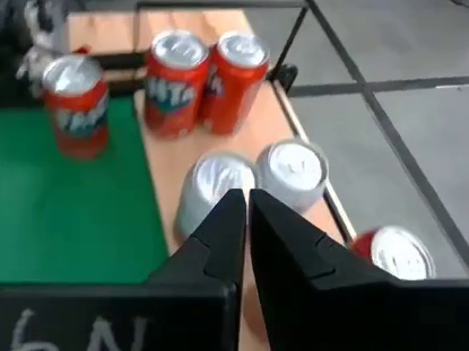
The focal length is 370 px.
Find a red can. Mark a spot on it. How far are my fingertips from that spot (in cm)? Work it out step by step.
Where the fingertips would meet: pixel (253, 207), depth ≈ 10.9 cm
Red can: pixel (239, 55), depth ≈ 37.7 cm
Forward = object depth - fingertip depth = 37.7 - 10.9 = 26.8 cm
Right of the fingertips ≈ 1.1 cm
Down from the fingertips ≈ -10.9 cm
Total distance = sqrt(forward^2 + right^2 + down^2) = sqrt(26.8^2 + 1.1^2 + (-10.9)^2) = 29.0 cm
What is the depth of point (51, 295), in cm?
3.4
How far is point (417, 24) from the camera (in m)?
2.40
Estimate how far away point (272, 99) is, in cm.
52.2
